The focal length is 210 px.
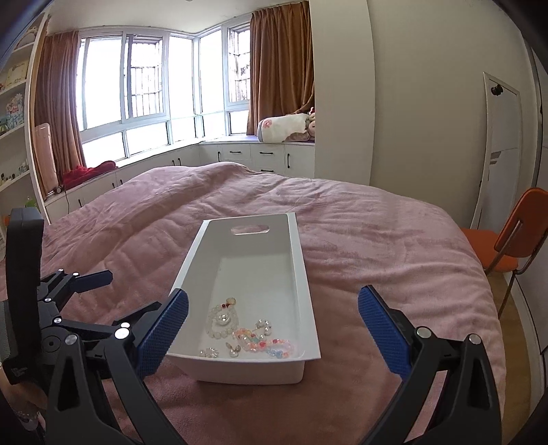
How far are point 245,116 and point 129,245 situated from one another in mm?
2436

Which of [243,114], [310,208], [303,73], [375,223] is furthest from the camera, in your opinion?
[243,114]

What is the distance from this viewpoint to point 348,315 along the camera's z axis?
0.30m

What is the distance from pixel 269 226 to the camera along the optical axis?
421 millimetres

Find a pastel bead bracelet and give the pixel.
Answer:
(264, 342)

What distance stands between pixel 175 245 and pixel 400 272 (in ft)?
1.68

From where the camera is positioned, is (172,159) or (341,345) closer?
(341,345)

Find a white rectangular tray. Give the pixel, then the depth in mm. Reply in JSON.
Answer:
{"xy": [308, 308], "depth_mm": 218}

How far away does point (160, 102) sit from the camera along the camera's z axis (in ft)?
6.85

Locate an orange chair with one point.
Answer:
(507, 246)

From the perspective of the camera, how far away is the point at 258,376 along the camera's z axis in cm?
19.4

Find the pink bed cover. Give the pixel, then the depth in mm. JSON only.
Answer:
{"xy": [377, 240], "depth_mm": 469}

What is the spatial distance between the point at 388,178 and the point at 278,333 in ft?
4.09

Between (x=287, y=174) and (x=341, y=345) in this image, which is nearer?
(x=341, y=345)

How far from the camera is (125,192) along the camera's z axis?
92.2cm

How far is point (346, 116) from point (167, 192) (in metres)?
1.07

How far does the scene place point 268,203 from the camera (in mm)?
685

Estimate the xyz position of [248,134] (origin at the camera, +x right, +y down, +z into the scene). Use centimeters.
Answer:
(-30.8, -111.1, 232.7)

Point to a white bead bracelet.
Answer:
(223, 320)

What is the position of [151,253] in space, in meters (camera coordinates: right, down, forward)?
(-0.295, 0.060, 0.442)

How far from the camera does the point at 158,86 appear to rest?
77.57 inches

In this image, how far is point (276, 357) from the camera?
0.26 metres
